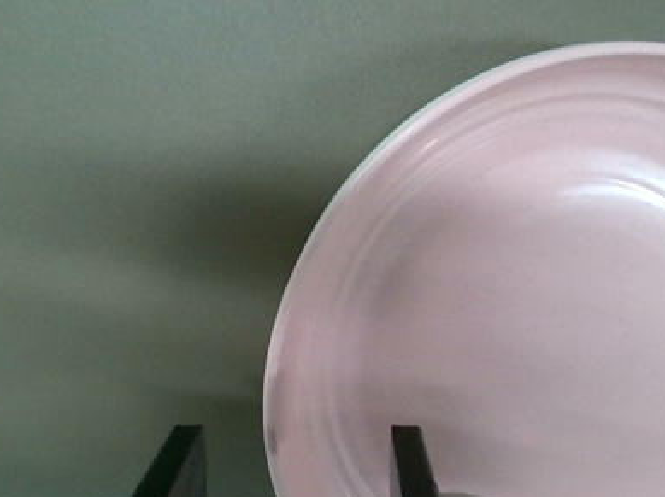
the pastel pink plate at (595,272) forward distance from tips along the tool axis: 2.0 inches.
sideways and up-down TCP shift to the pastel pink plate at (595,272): 3.7 inches to the right / 1.5 inches up.
